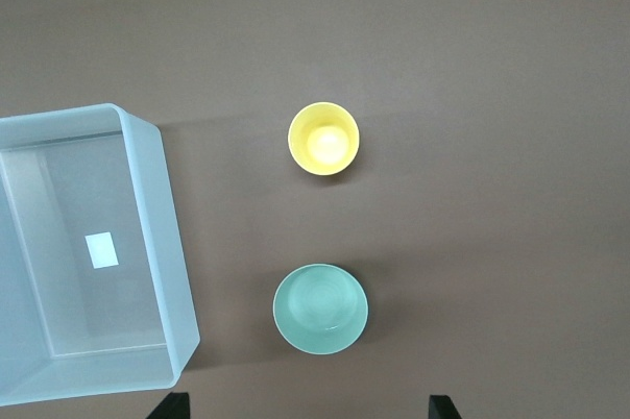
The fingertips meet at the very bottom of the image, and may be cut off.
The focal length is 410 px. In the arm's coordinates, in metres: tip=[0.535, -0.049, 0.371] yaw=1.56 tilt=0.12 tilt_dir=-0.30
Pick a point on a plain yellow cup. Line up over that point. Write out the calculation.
Plain yellow cup: at (323, 134)
Where the gripper would land: (339, 236)
Gap right in the picture: about -0.016 m
Gap up in the picture: about 0.130 m
Picture right, in the arm's axes = (cos(yaw), sin(yaw)) = (cos(1.56), sin(1.56)) = (0.011, 1.000)
Picture up, in the arm's axes = (-sin(yaw), cos(yaw)) = (-1.000, 0.011)
Move = gap right * picture right + gap up * picture up = -0.016 * (0.011, 1.000) + 0.130 * (-1.000, 0.011) = (-0.130, -0.015) m
Target = tip + move = (0.535, -0.049) + (-0.130, -0.015) = (0.405, -0.064) m
Distance to move = sqrt((-0.130)^2 + (-0.015)^2) = 0.131 m
Lined up already (within 0.02 m)? 0.131 >= 0.02, so no
